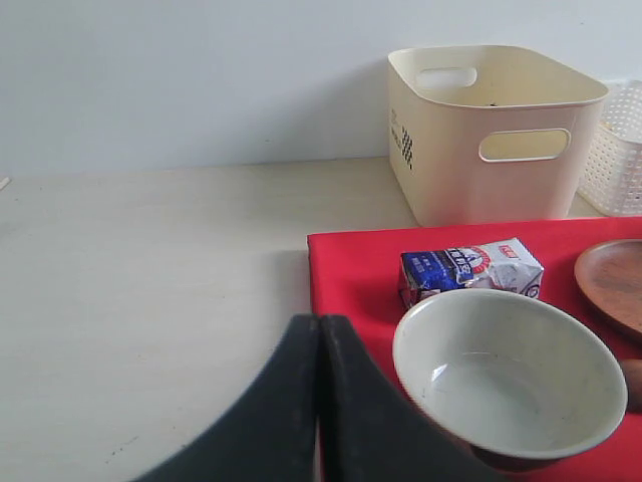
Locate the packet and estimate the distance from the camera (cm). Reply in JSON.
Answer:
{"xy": [471, 269], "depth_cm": 35.2}

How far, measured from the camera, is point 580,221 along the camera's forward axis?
47.9cm

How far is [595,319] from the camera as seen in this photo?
377 mm

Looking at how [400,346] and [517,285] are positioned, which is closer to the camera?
[400,346]

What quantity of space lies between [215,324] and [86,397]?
0.102m

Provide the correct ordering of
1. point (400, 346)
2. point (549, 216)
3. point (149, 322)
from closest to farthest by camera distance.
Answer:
1. point (400, 346)
2. point (149, 322)
3. point (549, 216)

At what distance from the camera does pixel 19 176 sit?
0.669 meters

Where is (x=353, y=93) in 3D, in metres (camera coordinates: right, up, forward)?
(0.045, 0.161, 0.639)

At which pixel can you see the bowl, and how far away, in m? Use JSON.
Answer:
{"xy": [507, 373], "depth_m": 0.326}

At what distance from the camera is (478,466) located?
6.2 cm

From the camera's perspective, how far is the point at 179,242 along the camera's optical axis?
0.514 m

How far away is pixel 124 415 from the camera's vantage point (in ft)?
1.082

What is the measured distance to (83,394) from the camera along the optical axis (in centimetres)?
34.6

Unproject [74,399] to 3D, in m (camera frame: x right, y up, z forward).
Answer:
(-0.168, -0.124, 0.343)

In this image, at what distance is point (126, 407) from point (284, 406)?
30.3 cm

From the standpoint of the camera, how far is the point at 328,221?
0.539 meters

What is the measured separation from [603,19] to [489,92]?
0.157 metres

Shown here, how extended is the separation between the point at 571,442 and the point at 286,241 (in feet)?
1.024

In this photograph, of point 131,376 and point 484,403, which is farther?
point 131,376
